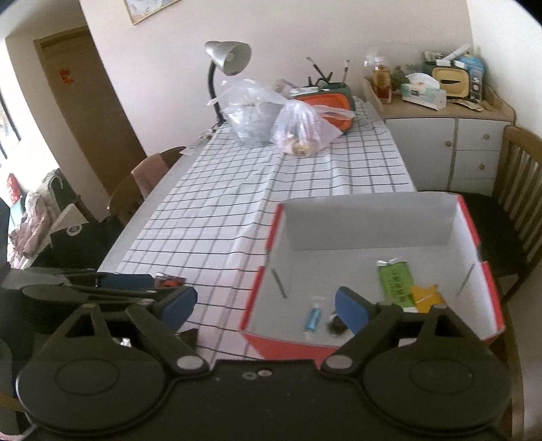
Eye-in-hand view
Between the cluttered cabinet located at x=451, y=126 and the yellow packet located at x=427, y=297, the one closer to the camera is the yellow packet.
Seen from the camera, the dark sweet located at x=334, y=327 lies at a depth of 0.32 meters.
The desk lamp located at x=227, y=58 lies at a distance from the cluttered cabinet located at x=451, y=126 of about 0.81 meters.
The distance between the camera and the small blue sweet located at x=313, y=317 comes out to 0.33 meters.
